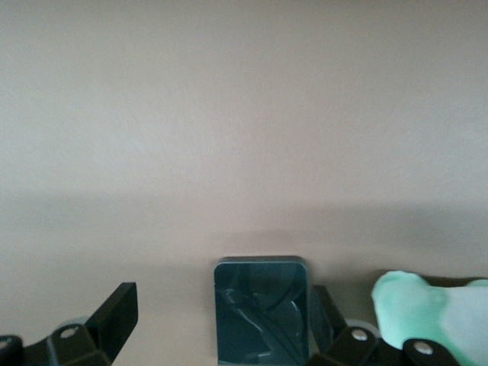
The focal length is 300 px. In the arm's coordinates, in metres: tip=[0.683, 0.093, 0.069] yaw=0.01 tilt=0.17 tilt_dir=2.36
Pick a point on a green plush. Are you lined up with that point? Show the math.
Green plush: at (414, 309)
Going straight down, the gripper lands at: (241, 261)
Offset right in the picture ≈ 0.108 m
Offset up in the picture ≈ -0.015 m
Picture right, in the arm's axes = (cos(yaw), sin(yaw)) = (cos(0.01), sin(0.01)) = (1.000, 0.010)
Picture up, in the arm's axes = (-sin(yaw), cos(yaw)) = (-0.010, 1.000)
Move = offset right × picture right + offset up × picture up = 0.108 × (1.000, 0.010) + (-0.015) × (-0.010, 1.000) = (0.108, -0.014) m
Target = tip + move = (0.683, 0.093) + (0.108, -0.014) = (0.791, 0.079) m
Length of the move = √(0.108² + (-0.014)²) = 0.109 m
Lined up (within 0.02 m)? 0.109 ≥ 0.02, so no
